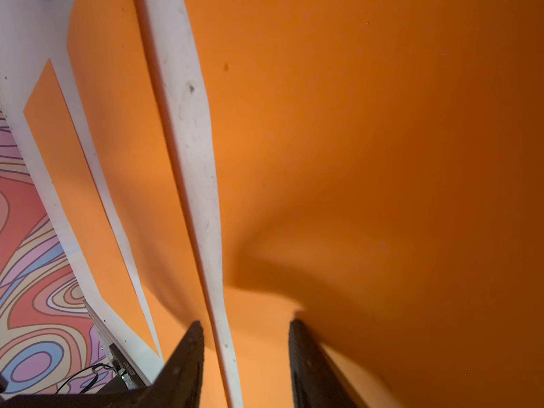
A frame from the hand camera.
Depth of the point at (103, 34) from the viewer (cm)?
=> 10 centimeters.
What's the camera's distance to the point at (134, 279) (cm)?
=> 22 centimeters.
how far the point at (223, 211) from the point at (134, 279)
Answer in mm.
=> 180 millimeters.
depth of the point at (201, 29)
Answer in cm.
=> 7 centimeters.
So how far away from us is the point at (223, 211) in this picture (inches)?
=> 4 inches.
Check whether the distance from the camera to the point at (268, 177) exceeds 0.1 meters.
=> No.
